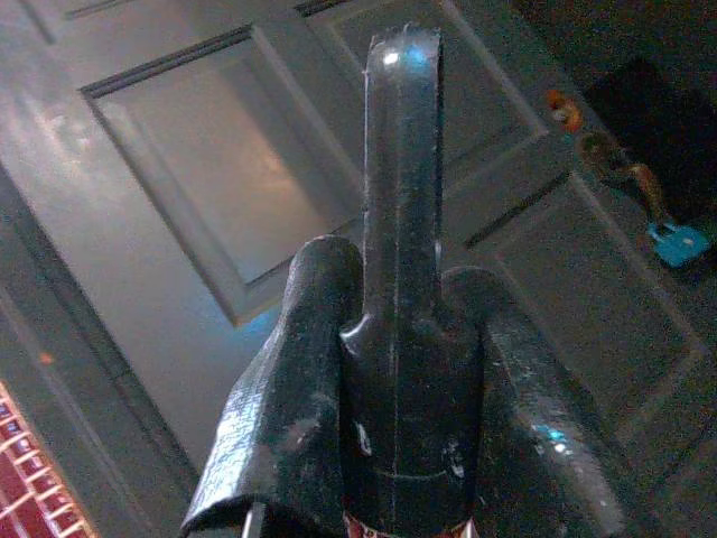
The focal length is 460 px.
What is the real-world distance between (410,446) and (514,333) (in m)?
0.024

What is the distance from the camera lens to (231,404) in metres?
0.062

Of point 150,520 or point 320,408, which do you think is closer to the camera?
point 320,408

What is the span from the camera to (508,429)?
2.42 inches

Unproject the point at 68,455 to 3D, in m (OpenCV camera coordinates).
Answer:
(-0.283, 0.182, 0.438)

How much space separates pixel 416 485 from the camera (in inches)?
2.74

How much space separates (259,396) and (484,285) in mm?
45

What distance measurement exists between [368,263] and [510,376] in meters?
0.026

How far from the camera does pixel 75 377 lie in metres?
0.476

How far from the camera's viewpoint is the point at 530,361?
6.6 centimetres

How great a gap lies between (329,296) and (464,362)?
0.024 meters

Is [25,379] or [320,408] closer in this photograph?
[320,408]

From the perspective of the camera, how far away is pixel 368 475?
7.1cm

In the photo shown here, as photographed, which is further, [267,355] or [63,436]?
[63,436]

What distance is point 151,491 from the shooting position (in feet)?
1.504

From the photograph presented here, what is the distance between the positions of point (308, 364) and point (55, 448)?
1.628 ft

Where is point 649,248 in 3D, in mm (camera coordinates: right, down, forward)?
(443, -29, 702)

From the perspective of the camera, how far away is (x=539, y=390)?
0.203 feet

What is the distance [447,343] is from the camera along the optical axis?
0.217ft

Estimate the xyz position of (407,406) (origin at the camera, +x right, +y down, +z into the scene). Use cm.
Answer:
(0.7, 2.1, 6.7)

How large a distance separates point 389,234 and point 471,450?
0.035 meters
